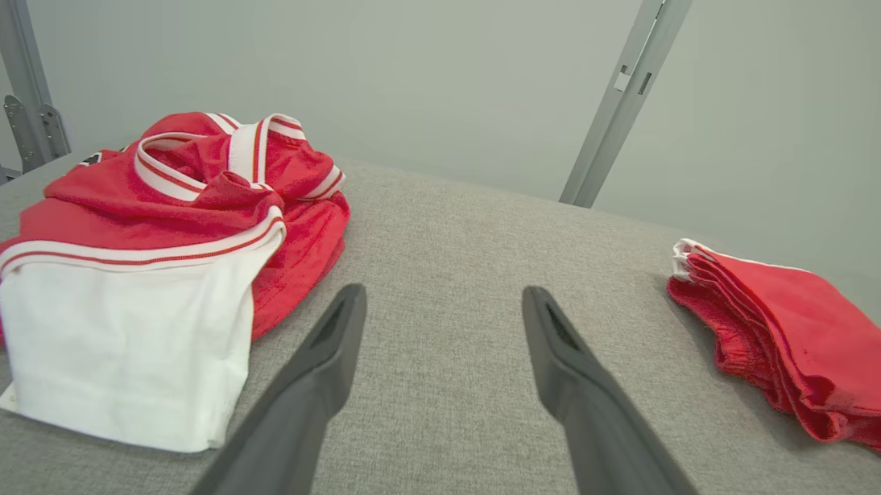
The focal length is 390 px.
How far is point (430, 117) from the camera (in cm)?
69.6
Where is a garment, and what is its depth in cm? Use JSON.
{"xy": [150, 272], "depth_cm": 20.2}
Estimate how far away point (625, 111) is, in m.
0.69
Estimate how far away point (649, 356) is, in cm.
25.6
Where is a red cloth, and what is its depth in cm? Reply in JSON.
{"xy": [801, 343], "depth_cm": 23.2}
